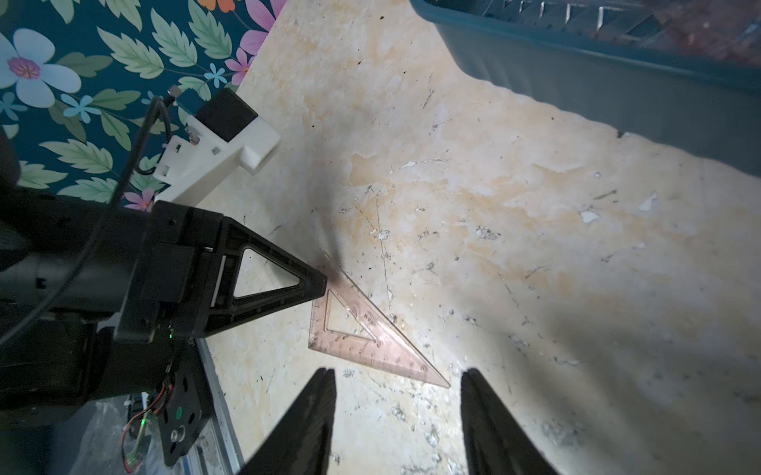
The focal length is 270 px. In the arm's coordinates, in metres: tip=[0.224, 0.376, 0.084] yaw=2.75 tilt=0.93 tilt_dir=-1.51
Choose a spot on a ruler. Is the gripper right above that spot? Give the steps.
Ruler: at (379, 348)
Spot straight below the gripper: (456, 364)
Offset right in the picture ≈ -0.054 m
Offset up in the picture ≈ 0.007 m
Picture right, in the arm's axes = (cos(yaw), sin(yaw)) = (cos(2.75), sin(2.75)) = (-0.924, 0.382)
Picture up, in the arm's axes = (-sin(yaw), cos(yaw)) = (-0.382, -0.924)
Move = offset right × picture right + offset up × picture up = -0.054 × (-0.924, 0.382) + 0.007 × (-0.382, -0.924) = (0.047, -0.027) m
Target = tip + move = (0.224, 0.376) + (0.047, -0.027) = (0.271, 0.349) m
Distance to move = √(0.047² + (-0.027)²) = 0.054 m
Lined up (within 0.02 m)? 0.054 ≥ 0.02, so no
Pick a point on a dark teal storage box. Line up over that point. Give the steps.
Dark teal storage box: at (688, 101)
Spot straight below the gripper: (456, 364)
Offset right in the picture ≈ 0.110 m
Offset up in the picture ≈ 0.093 m
Picture right, in the arm's axes = (cos(yaw), sin(yaw)) = (cos(2.75), sin(2.75)) = (-0.924, 0.382)
Picture up, in the arm's axes = (-sin(yaw), cos(yaw)) = (-0.382, -0.924)
Move = offset right × picture right + offset up × picture up = 0.110 × (-0.924, 0.382) + 0.093 × (-0.382, -0.924) = (-0.137, -0.044) m
Target = tip + move = (0.224, 0.376) + (-0.137, -0.044) = (0.087, 0.332) m
Distance to move = √((-0.137)² + (-0.044)²) = 0.144 m
Lined up already (within 0.02 m)? 0.144 ≥ 0.02, so no
